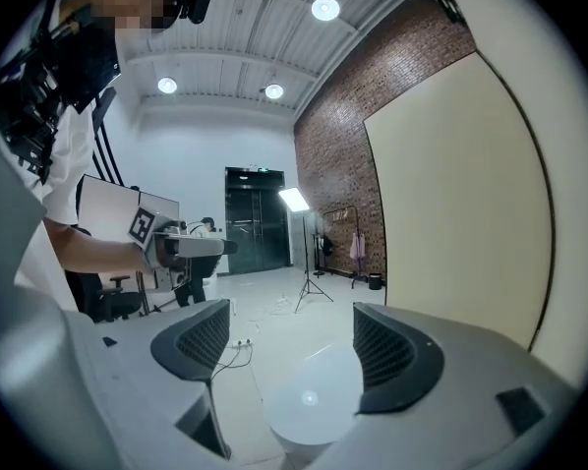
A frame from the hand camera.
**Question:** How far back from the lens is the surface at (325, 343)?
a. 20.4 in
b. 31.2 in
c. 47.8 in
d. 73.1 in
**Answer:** c. 47.8 in

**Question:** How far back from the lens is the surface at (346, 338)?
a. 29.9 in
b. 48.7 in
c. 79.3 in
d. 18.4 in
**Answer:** b. 48.7 in

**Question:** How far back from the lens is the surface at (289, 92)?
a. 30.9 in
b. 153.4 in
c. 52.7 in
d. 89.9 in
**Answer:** b. 153.4 in

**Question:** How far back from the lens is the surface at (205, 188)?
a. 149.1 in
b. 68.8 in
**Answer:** a. 149.1 in

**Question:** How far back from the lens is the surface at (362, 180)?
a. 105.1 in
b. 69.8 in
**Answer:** a. 105.1 in

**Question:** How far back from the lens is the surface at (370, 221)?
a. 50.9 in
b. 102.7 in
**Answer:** b. 102.7 in

